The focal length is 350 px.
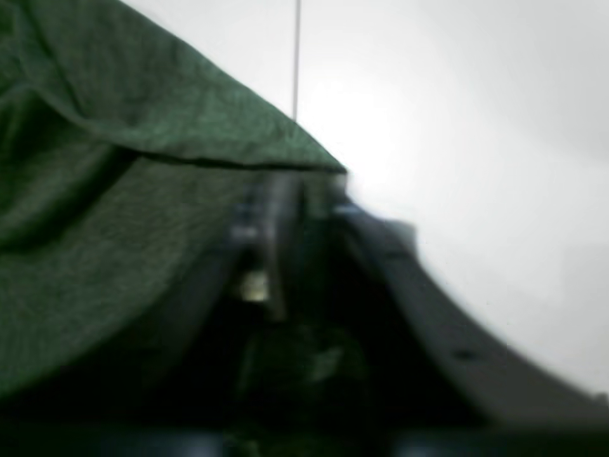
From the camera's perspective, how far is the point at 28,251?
0.428ft

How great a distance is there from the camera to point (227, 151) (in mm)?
111

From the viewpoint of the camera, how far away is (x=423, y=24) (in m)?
0.108

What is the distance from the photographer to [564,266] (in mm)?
110

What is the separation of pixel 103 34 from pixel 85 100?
22 mm

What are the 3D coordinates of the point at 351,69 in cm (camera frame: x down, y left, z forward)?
(-5.1, -1.5, 11.2)

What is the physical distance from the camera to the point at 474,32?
10.7cm

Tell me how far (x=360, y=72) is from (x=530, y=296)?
91mm

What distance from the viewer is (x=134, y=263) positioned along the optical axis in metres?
0.122

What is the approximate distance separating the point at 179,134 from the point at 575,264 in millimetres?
133

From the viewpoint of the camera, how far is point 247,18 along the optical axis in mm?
115

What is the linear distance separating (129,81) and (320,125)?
6.5 cm

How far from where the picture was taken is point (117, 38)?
11.3 cm

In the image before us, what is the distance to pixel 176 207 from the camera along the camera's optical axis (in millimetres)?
117

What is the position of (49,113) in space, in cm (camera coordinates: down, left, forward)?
(-3.9, 8.6, 11.7)

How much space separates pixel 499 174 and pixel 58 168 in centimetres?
14.8

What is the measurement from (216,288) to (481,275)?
3.41 inches

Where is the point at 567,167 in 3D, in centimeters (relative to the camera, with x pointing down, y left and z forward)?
(-1.9, -8.2, 10.7)
